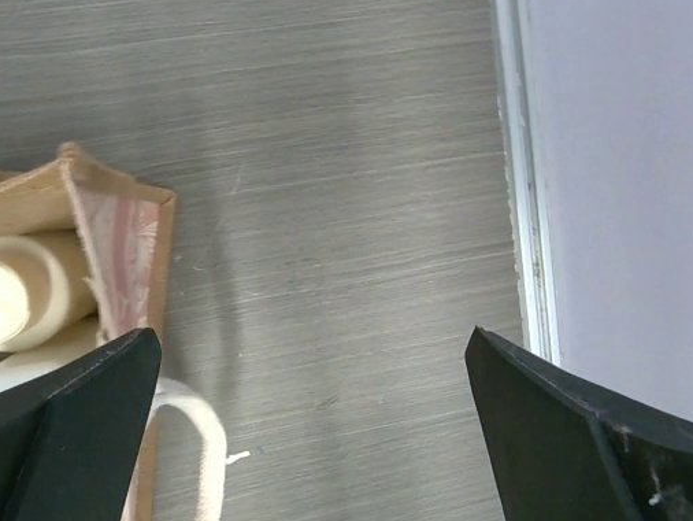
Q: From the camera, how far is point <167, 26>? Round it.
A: 0.42 metres.
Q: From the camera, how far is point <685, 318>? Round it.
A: 0.40 metres.
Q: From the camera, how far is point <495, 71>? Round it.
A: 0.48 metres.
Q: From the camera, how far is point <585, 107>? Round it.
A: 0.46 metres.
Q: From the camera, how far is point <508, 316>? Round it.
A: 0.50 metres.
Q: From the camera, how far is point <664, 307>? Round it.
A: 0.42 metres.
